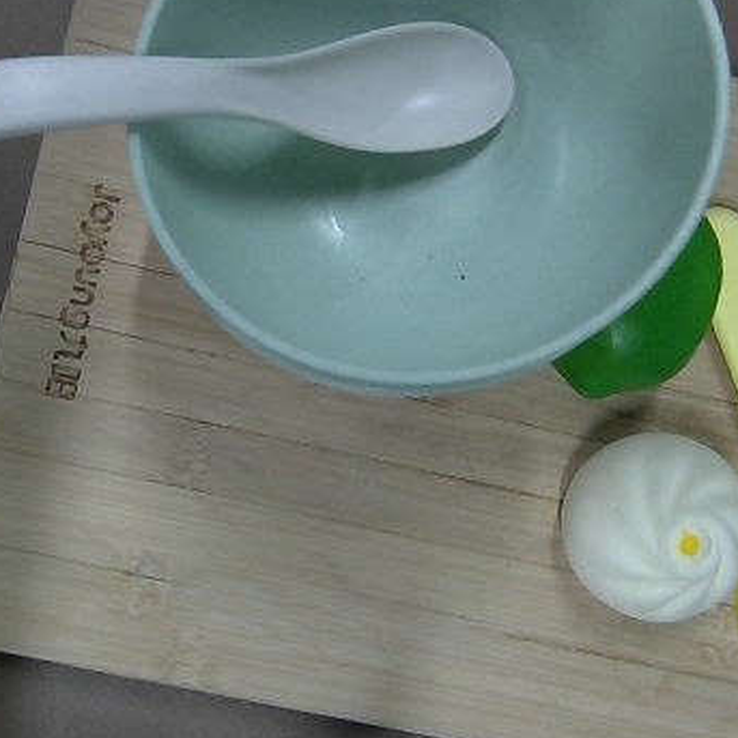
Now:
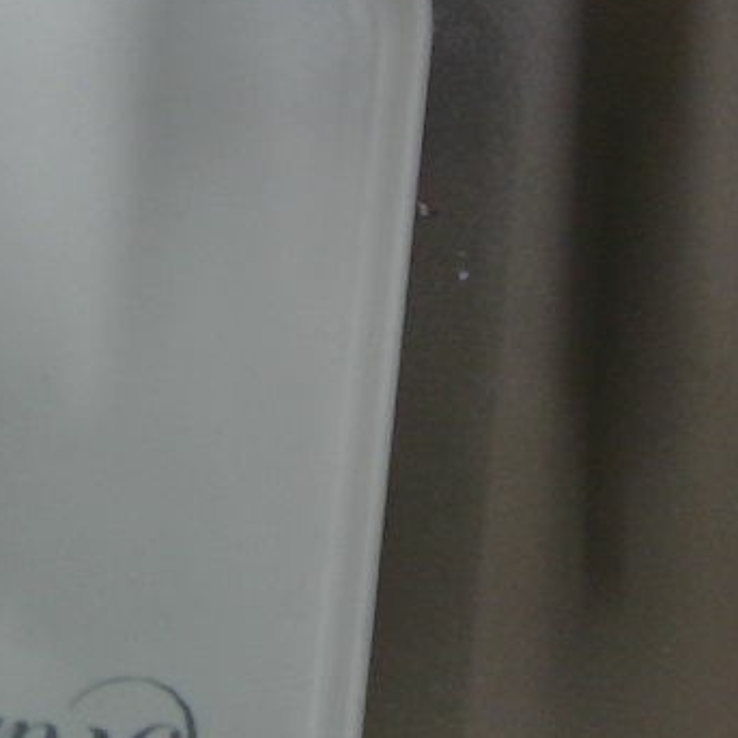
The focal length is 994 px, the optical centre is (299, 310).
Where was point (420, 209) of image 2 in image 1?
out of view
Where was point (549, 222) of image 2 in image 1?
out of view
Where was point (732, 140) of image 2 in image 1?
out of view
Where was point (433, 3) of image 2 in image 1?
out of view
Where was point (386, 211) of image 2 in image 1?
out of view
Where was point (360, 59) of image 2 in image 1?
out of view
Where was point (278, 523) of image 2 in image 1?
out of view
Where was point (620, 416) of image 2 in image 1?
out of view
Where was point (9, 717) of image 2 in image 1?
out of view
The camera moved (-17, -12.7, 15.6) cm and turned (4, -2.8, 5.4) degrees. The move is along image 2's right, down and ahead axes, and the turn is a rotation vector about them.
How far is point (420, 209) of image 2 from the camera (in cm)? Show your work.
In image 1: out of view, so can't triangulate
Depth ≈ 19.6 cm
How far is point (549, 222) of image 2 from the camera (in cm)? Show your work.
In image 1: out of view, so can't triangulate
Depth ≈ 19.6 cm
